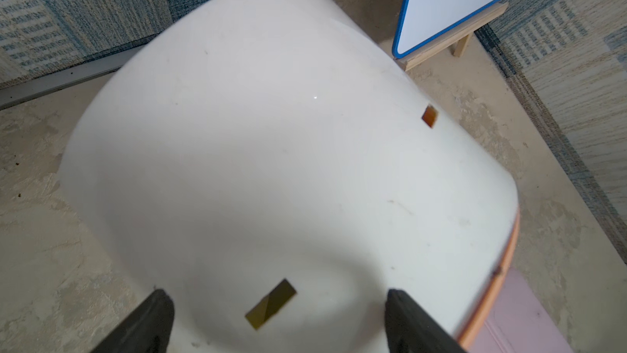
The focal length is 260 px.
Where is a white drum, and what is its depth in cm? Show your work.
Pixel: (283, 151)
Endpoints: (170, 26), (383, 317)
Size in the image = √((383 - 170)² + (317 - 26)²) = 361 px
True size ≈ 15.0 cm
Depth = focal length × true size / size in the image = 260 × 15.0 / 361 = 10.8 cm
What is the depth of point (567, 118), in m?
0.477
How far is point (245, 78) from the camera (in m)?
0.119
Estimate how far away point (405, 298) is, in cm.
9.0
